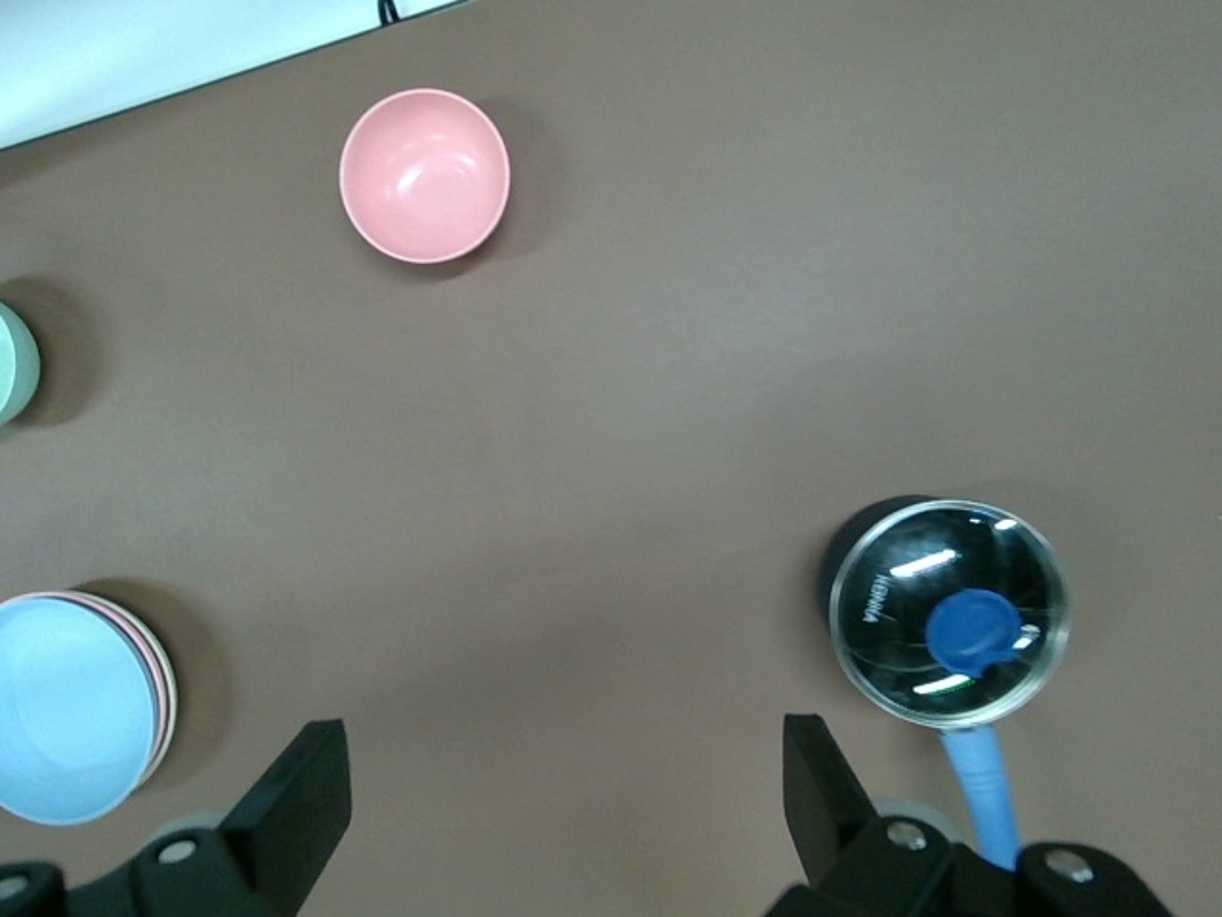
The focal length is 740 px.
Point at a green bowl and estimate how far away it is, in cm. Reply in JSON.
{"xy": [20, 352], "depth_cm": 63.0}
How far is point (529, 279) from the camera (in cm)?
63.4
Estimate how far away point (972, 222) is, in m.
0.602
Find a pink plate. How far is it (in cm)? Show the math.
Location: (426, 161)
Endpoints: (424, 88), (424, 262)
Size in pixels = 262 − 88 = 174 px
True size ≈ 13.8 cm
Depth = focal length × true size ÷ size in pixels = 740 × 13.8 ÷ 174 = 58.7 cm
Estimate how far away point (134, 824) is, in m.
0.686
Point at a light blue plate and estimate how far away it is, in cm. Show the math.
Location: (79, 702)
Endpoints: (78, 606), (78, 822)
Size in pixels = 822 − 606 = 216 px
True size ≈ 18.0 cm
Depth = focal length × true size ÷ size in pixels = 740 × 18.0 ÷ 216 = 61.7 cm
